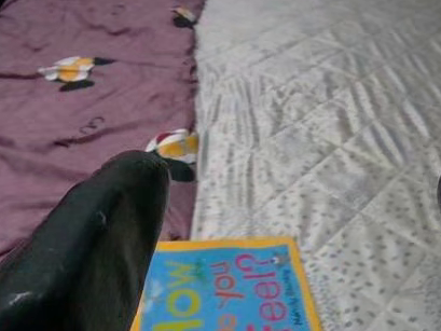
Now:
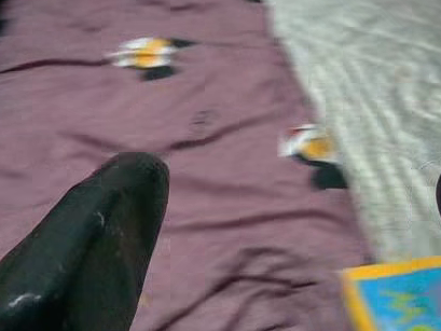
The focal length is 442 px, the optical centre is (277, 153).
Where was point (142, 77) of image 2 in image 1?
[59, 88]
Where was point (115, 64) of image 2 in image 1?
[44, 78]
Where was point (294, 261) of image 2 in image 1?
hidden
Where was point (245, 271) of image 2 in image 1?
hidden
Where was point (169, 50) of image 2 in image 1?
[88, 66]
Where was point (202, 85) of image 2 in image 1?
[105, 96]
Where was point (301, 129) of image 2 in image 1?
[171, 133]
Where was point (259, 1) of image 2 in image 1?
[190, 27]
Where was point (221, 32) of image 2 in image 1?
[143, 53]
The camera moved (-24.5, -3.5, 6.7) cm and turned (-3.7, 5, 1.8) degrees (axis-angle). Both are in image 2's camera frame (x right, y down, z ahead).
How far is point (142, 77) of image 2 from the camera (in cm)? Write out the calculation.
Match in image 1: (59, 88)
Lens distortion: small
With the camera's turn undone = (59, 88) rotated by (3.7, -5, -1.8) degrees = (3, 62)
Parallax in x = 3 - 142 = -139 px
Pixels from centre = 3 - 277 = -274 px
Depth = (focal length × move right - pixels from centre × move ahead) / parallax = (442 × (-24.5) - (-274) × 6.7) / (-139) = (-10829 - (-1835.8)) / (-139) = -8993.2 / (-139) = 64.7 cm
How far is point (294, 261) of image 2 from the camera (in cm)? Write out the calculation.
Match in image 1: hidden, so can't triangulate
Depth ≈ 36.3 cm
